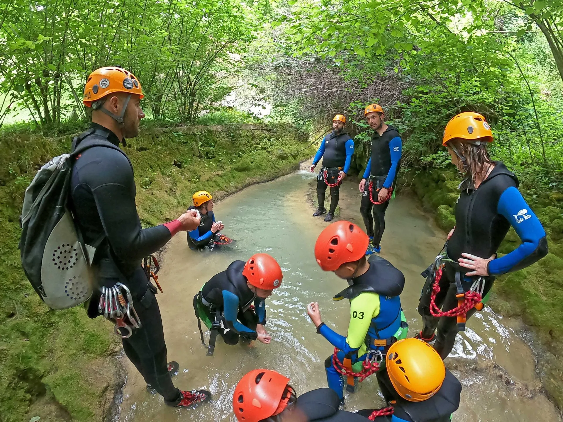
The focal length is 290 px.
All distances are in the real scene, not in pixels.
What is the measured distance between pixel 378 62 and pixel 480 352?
4.57 m

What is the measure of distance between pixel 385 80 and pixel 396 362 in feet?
22.5

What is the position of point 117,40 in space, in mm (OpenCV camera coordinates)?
(-2745, -2848, 4816)

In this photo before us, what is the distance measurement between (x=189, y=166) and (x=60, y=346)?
5.22 meters

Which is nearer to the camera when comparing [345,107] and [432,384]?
[432,384]

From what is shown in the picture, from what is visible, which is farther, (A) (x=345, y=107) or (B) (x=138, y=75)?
(A) (x=345, y=107)

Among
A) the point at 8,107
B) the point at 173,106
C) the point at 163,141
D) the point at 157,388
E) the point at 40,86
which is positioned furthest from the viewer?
the point at 173,106

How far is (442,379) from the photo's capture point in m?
1.49

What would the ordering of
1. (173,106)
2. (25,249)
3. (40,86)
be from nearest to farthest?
(25,249) < (40,86) < (173,106)

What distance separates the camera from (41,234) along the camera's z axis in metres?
1.36

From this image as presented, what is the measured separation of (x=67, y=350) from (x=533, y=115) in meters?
8.20

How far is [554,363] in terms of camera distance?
2.57m

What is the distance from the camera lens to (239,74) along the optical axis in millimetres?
9477

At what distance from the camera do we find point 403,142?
7.20 metres

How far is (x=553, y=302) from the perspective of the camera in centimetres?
299

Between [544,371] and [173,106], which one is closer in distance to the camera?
[544,371]

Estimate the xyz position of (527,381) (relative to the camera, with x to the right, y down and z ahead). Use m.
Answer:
(2.13, 1.48, 2.50)

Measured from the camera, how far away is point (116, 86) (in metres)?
1.51

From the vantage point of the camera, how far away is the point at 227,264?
4359 millimetres

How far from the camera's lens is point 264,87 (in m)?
10.5

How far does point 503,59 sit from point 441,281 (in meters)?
3.30

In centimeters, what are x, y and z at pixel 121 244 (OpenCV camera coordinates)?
(-79, 17, 142)

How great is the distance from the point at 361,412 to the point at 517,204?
1572 mm
